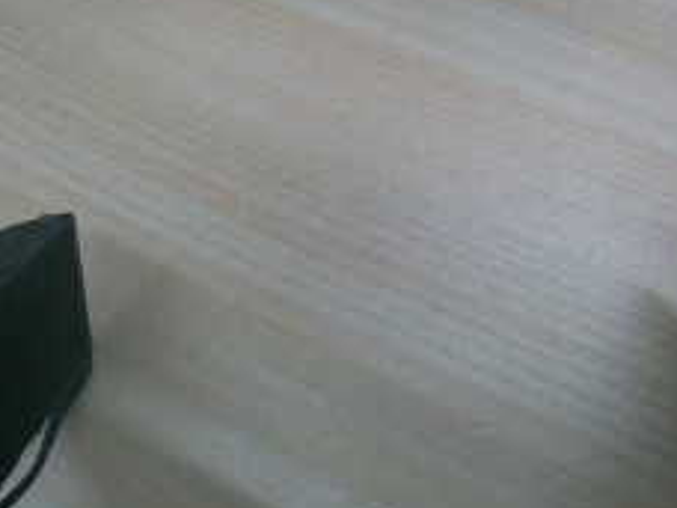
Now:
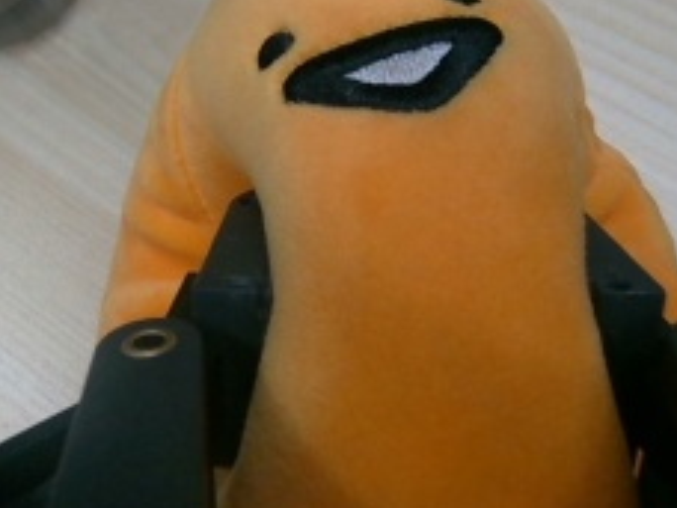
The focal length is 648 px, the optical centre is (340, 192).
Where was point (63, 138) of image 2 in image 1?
[401, 4]
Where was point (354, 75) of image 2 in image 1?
out of view
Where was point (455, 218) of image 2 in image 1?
out of view
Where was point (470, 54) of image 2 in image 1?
out of view
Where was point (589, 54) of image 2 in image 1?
out of view
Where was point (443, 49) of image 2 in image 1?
out of view
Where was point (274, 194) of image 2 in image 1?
out of view
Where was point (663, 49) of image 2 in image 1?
out of view
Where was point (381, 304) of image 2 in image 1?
out of view
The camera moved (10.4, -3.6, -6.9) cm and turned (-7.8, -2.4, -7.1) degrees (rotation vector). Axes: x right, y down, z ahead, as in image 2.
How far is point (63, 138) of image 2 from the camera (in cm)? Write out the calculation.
Same point in image 1: (401, 4)
Lens distortion: small
With the camera's turn undone = (401, 4) rotated by (7.8, 2.4, 7.1) degrees = (462, -86)
Disparity in x = 462 - 63 = 399 px
Pixels from centre = 462 - 340 = 122 px
Depth = (focal length * move right - pixels from centre * move ahead) / disparity = (648 * 10.4 - 122 * (-6.9)) / 399 = (6739.2 - (-841.8)) / 399 = 7581 / 399 = 19.0 cm
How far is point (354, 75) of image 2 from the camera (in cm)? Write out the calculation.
Same point in image 1: out of view, so can't triangulate
Depth by eye ≈ 8.3 cm
